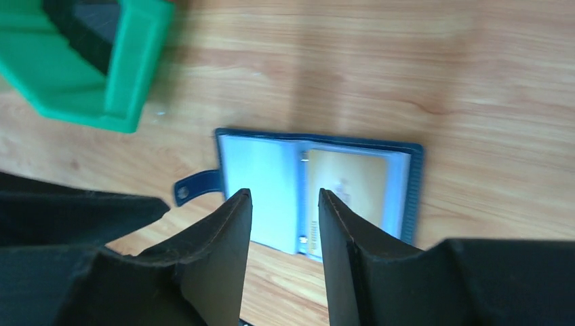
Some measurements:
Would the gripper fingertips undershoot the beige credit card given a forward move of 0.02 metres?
Yes.

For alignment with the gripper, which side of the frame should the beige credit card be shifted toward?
left

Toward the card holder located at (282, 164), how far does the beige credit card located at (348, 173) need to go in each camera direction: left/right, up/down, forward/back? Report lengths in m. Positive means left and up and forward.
+0.045, +0.006, +0.020

